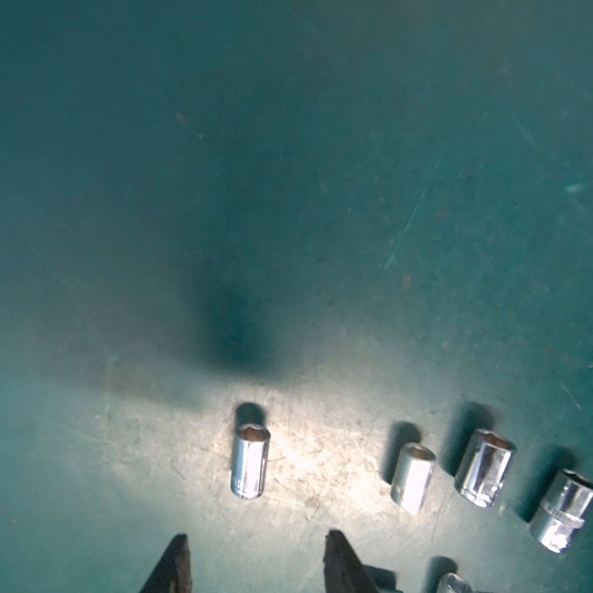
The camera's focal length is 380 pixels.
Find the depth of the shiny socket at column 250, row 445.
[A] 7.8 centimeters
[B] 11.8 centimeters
[B] 11.8 centimeters
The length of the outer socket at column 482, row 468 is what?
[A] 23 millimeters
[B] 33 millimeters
[A] 23 millimeters
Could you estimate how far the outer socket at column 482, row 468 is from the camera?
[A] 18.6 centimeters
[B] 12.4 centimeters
[B] 12.4 centimeters
